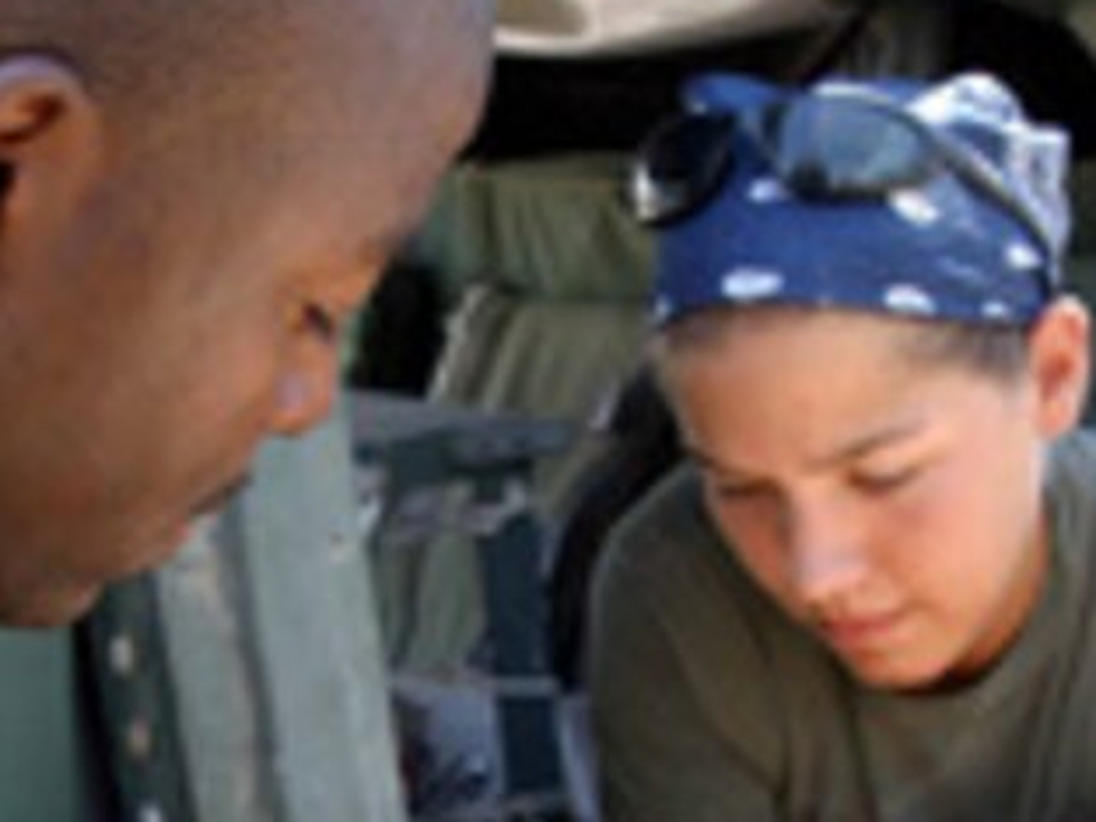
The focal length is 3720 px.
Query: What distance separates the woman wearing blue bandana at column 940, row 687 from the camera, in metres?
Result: roughly 1.64 metres
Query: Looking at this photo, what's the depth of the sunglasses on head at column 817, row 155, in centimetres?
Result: roughly 152 centimetres
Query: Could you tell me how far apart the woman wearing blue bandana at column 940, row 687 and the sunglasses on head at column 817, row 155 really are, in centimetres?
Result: roughly 25 centimetres
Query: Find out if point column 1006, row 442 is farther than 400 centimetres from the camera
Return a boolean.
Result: false
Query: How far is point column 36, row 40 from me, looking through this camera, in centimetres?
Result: roughly 105 centimetres
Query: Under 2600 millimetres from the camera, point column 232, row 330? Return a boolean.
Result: true
